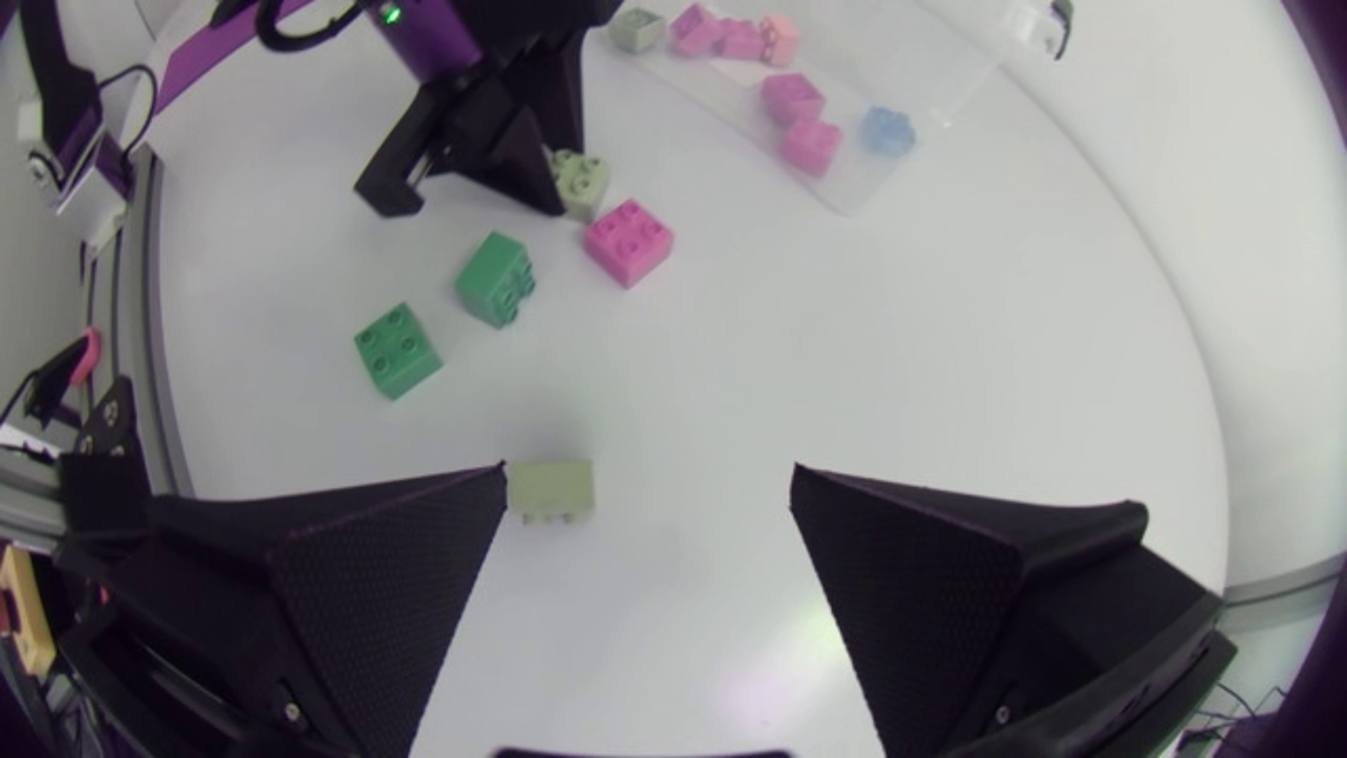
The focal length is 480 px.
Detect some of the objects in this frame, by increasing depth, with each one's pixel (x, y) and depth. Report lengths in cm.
clear plastic container: [922, 60], 15.3 cm
green toy block: [541, 489], 16.9 cm
green toy block: [394, 350], 19.3 cm
green toy block: [491, 287], 19.6 cm
pink toy block: [781, 38], 20.1 cm
blue toy block: [885, 131], 20.3 cm
pink toy block: [628, 243], 22.2 cm
pink toy block: [739, 38], 23.0 cm
green toy block: [581, 182], 23.4 cm
pink toy block: [811, 144], 25.8 cm
green toy block: [634, 30], 28.3 cm

